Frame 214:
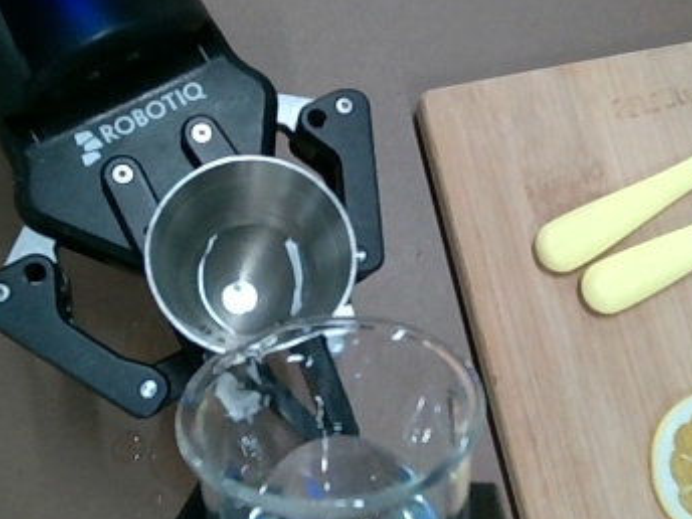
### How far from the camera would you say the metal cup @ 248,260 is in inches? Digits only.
7.5

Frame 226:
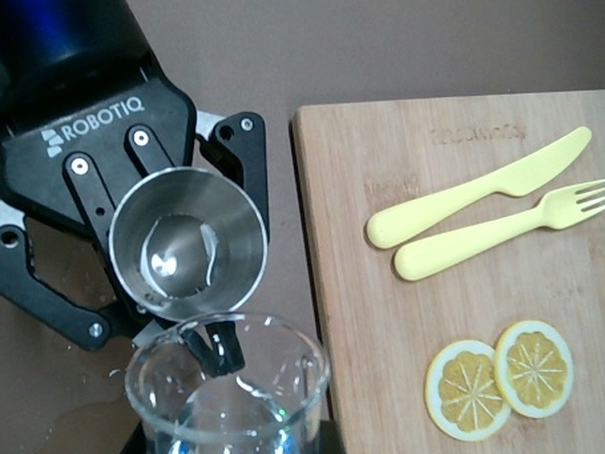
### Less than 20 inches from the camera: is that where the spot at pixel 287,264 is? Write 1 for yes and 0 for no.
1

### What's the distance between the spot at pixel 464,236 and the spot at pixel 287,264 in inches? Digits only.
4.2

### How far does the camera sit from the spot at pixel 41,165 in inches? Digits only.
6.3

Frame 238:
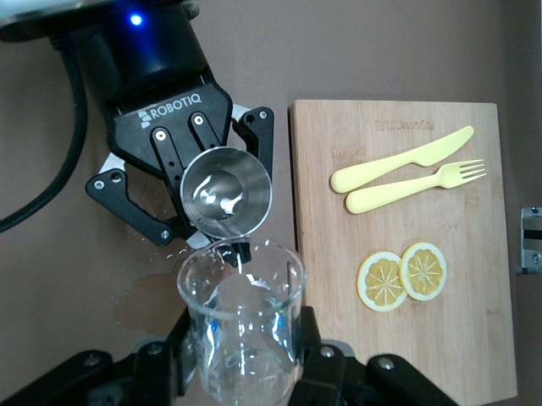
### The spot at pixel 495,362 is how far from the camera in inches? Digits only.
13.9

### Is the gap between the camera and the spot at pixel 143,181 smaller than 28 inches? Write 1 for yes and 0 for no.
1

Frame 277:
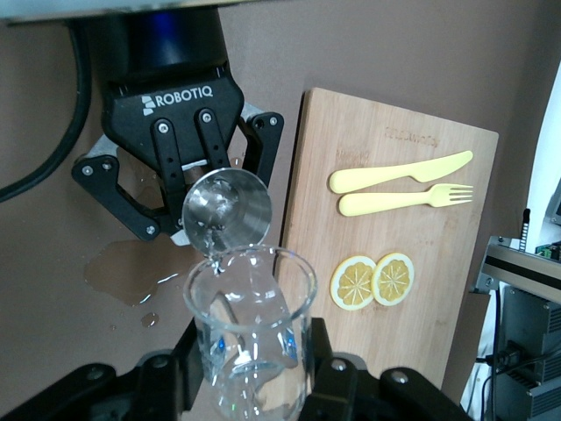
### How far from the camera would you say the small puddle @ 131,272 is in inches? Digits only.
11.6

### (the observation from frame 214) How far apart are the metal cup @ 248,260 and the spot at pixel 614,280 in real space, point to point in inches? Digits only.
7.0

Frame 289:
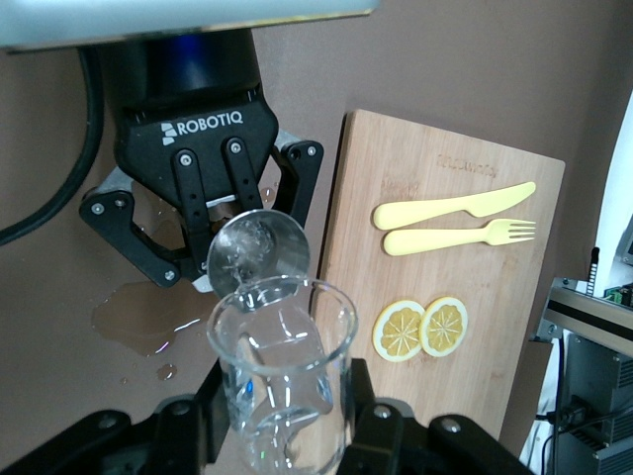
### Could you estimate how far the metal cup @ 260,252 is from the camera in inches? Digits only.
6.8

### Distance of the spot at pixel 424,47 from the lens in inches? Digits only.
12.7

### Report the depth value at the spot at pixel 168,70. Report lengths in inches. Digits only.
5.7

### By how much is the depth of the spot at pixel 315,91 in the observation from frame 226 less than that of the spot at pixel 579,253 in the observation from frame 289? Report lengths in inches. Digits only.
3.5

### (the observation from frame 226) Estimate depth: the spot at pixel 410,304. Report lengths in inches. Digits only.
12.1

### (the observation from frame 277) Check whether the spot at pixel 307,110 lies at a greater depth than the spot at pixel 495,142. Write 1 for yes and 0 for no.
0

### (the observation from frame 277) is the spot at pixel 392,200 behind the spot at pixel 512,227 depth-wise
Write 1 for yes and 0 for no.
0

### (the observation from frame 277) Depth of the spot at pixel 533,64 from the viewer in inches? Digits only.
15.7

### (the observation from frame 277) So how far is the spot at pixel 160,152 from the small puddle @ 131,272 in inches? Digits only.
6.4

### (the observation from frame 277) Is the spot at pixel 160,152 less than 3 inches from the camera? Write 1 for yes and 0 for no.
0

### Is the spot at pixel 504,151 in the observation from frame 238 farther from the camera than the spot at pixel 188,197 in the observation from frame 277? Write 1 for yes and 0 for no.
1

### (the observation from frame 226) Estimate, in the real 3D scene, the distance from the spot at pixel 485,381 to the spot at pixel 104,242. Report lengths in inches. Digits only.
9.5

